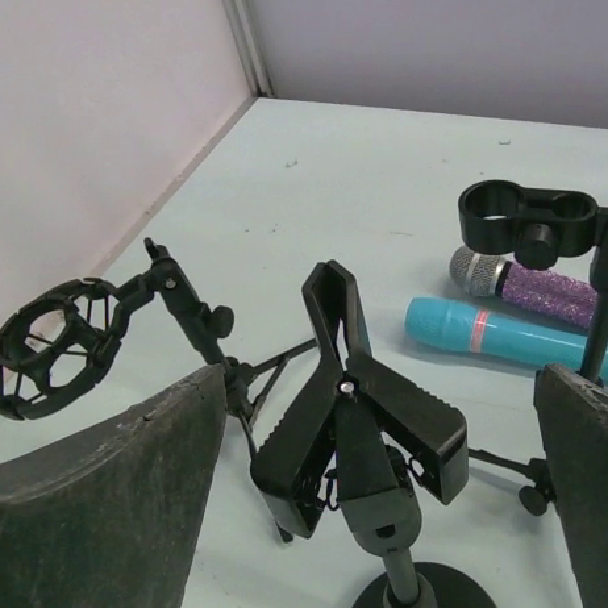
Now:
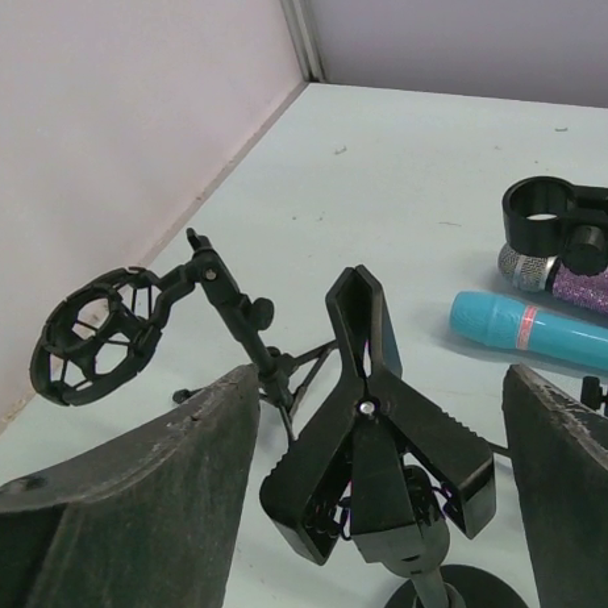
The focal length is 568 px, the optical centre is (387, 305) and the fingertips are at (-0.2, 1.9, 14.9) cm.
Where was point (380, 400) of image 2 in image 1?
[359, 379]
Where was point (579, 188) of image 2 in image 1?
[528, 191]
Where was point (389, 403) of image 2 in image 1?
[367, 381]
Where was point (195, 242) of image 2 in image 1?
[153, 252]
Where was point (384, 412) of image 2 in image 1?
[364, 390]
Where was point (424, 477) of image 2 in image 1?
[399, 454]
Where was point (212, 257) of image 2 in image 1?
[171, 265]
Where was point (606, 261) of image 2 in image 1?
[555, 256]
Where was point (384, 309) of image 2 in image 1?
[357, 298]
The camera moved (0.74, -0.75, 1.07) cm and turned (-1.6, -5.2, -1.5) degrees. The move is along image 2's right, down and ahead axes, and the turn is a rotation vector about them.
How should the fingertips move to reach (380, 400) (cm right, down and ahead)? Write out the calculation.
Match in image 1: (359, 379)
Lens distortion: small
Without the rotation = (359, 379) rotated by (1.6, 5.2, 1.5) degrees = (409, 363)
Shift in y = 363 - 400 = -37 px
Pixels from centre = 363 - 305 = 58 px
Depth = (focal length * move down - pixels from centre * move ahead) / shift = (568 * (-0.75) - 58 * 1.07) / (-37) = (-426 - 62.06) / (-37) = -488.06 / (-37) = 13.2 cm
Right of the camera = (x - centre x) * depth / focal length = (380 - 387) * 13.2 / 568 = -0.2 cm
Down from the camera = (y - centre y) * depth / focal length = (400 - 305) * 13.2 / 568 = 2.2 cm
Offset = (right, down, depth) - fingertips = (-0.2, 2.2, 13.2) - (-0.2, 1.9, 14.9) = (0.0, 0.3, -1.7) cm
Is that point where the fingertips would close? maybe
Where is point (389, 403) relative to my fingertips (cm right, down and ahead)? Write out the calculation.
Match in image 1: (367, 381)
Lens distortion: small
Without the rotation = (367, 381) rotated by (1.6, 5.2, 1.5) degrees = (417, 365)
Shift in y = 365 - 403 = -38 px
Pixels from centre = 365 - 305 = 60 px
Depth = (focal length * move down - pixels from centre * move ahead) / shift = (568 * (-0.75) - 60 * 1.07) / (-38) = (-426 - 64.2) / (-38) = -490.2 / (-38) = 12.9 cm
Right of the camera = (x - centre x) * depth / focal length = (389 - 387) * 12.9 / 568 = 0.0 cm
Down from the camera = (y - centre y) * depth / focal length = (403 - 305) * 12.9 / 568 = 2.2 cm
Offset = (right, down, depth) - fingertips = (0.0, 2.2, 12.9) - (-0.2, 1.9, 14.9) = (0.2, 0.3, -2.0) cm
Is that point where the fingertips would close? maybe
